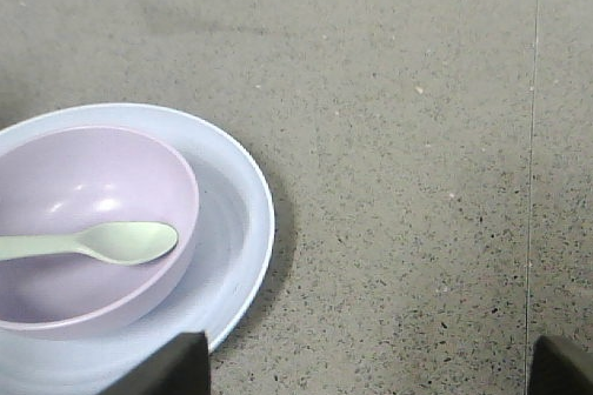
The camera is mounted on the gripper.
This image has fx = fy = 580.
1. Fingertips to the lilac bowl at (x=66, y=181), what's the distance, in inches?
12.4 inches
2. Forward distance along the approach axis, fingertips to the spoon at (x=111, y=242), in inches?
8.6 inches
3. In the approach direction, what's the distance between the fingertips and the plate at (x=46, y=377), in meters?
0.168 meters
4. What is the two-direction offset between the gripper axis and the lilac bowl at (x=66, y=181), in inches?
left by 7.4 inches / down by 1.3 inches
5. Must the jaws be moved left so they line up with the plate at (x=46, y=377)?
yep
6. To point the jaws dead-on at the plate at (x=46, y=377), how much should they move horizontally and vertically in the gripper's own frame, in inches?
left by 6.9 inches / down by 4.7 inches
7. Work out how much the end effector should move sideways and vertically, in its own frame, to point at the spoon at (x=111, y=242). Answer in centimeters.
left by 15.2 centimeters / down by 6.2 centimeters
